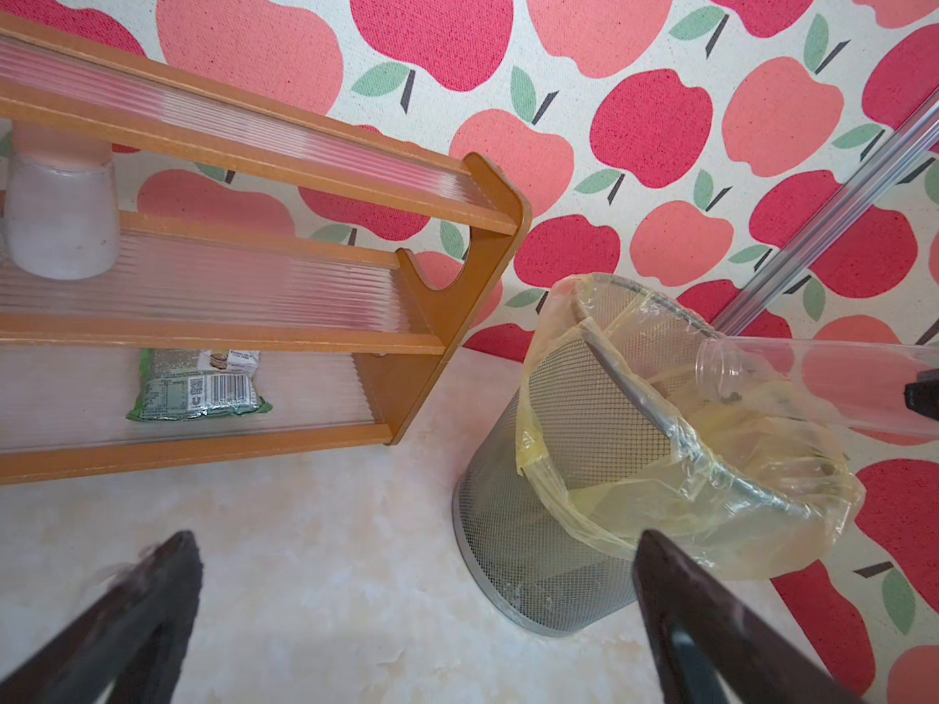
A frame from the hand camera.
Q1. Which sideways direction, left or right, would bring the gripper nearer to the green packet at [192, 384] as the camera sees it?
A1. left

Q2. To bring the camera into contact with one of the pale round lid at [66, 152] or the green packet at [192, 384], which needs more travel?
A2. the green packet

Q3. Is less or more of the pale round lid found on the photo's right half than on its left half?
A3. less

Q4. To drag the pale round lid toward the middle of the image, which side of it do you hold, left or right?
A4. right

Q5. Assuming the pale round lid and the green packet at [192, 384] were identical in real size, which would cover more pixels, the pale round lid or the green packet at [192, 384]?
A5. the pale round lid

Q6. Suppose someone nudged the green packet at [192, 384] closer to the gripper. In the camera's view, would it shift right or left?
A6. right

